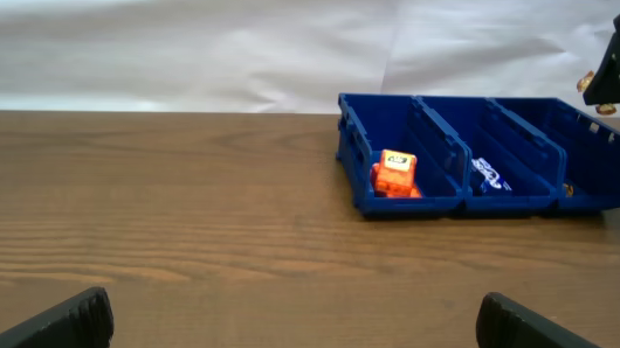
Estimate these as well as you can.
Q: Give the range difference of pixel (412,104) relative to pixel (391,248).
A: around 11.4 centimetres
Q: How far back from the lens is pixel (555,187)?
A: around 39.5 centimetres
Q: So how far away from us is pixel (83,7) in this picture?
A: around 49.6 centimetres
Q: camera to pixel (610,336) longer than camera to pixel (13,91)?
A: nope
Q: Say the depth of pixel (19,11).
A: around 49.0 centimetres
